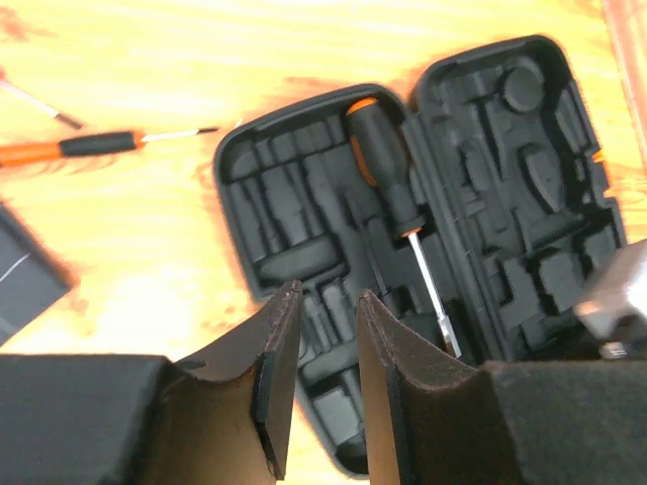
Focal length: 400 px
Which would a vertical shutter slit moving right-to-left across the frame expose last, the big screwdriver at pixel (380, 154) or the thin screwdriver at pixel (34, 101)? the thin screwdriver
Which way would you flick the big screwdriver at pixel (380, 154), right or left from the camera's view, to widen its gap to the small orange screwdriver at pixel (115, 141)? right
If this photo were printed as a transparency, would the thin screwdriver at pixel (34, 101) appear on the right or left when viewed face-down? right
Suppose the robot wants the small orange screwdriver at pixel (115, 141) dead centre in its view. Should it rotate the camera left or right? left
